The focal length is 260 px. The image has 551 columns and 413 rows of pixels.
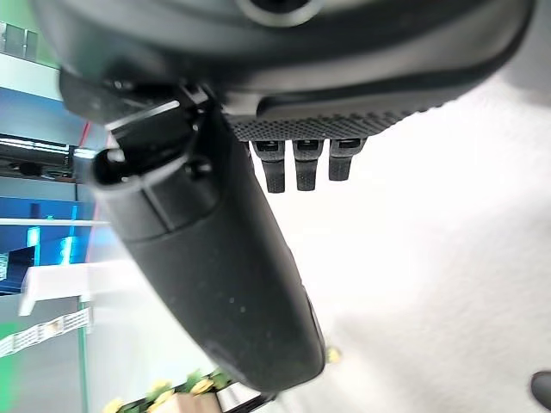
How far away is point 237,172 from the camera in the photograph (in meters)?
0.06

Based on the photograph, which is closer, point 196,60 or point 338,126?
point 196,60

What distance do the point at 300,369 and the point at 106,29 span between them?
10.3 cm

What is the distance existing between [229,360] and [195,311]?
2.3 centimetres

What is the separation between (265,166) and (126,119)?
9.8cm

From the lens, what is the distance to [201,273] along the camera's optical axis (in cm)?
6.3

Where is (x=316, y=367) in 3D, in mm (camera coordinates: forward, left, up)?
(94, -15, -56)

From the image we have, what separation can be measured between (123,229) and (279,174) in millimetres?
109

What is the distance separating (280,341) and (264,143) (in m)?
0.08

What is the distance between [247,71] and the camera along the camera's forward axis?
4.8 centimetres

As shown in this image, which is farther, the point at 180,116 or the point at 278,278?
the point at 278,278

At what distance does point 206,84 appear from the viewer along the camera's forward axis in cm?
5.2

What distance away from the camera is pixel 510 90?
435 mm

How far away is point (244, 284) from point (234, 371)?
36mm

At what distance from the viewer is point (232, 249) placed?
6.3 cm

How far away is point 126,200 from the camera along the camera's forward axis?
2.04 inches

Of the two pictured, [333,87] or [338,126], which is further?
[338,126]

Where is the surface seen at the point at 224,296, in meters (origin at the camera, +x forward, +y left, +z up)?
(0.067, 0.013, -0.022)

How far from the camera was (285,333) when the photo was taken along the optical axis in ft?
0.27

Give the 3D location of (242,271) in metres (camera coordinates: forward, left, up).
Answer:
(0.066, 0.008, -0.015)

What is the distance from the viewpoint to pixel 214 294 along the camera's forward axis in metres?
0.07
